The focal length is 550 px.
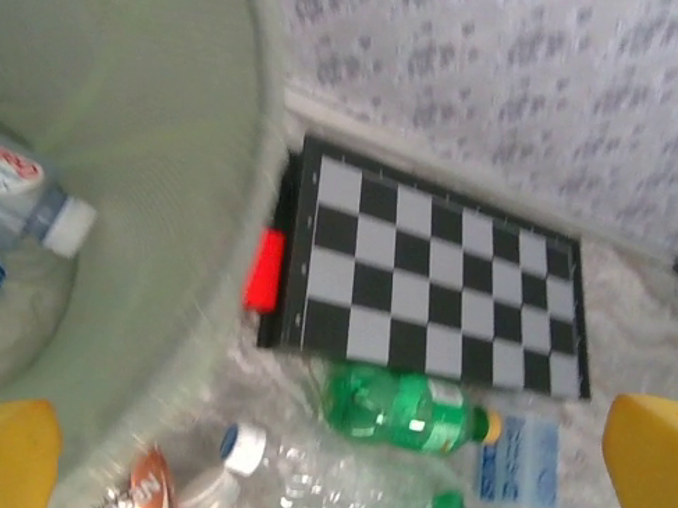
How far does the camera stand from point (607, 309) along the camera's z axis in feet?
2.279

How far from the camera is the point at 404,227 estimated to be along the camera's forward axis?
49.3 cm

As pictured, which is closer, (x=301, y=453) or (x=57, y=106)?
(x=57, y=106)

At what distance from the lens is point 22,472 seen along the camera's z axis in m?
0.085

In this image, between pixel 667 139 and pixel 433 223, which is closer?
pixel 433 223

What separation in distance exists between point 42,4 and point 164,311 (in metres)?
0.181

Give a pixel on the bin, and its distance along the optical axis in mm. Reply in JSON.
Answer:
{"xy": [217, 98], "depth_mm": 173}

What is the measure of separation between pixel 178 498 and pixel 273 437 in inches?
3.51

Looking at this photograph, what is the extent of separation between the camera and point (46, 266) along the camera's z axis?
362mm

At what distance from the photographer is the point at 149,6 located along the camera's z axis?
0.623 ft

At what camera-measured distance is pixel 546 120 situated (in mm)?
550

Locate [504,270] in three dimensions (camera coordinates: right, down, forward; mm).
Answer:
(164, 16, 550)

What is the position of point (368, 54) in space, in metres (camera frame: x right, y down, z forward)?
(0.026, -0.178, 0.480)

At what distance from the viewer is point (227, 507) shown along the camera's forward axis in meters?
0.354

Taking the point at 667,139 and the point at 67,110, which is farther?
the point at 667,139

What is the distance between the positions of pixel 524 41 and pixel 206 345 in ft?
1.374

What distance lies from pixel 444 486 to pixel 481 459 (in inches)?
1.73

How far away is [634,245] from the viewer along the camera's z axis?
776mm
